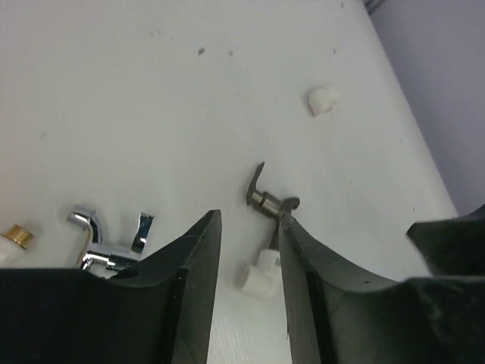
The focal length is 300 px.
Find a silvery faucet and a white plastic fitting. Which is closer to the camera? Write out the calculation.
Silvery faucet: pixel (115, 258), depth ≈ 28.5 cm
White plastic fitting: pixel (260, 280), depth ≈ 34.1 cm
Depths: 28.5 < 34.1
Closer to the camera: silvery faucet
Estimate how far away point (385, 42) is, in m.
0.776
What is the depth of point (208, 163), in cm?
39.3
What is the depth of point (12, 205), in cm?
27.8
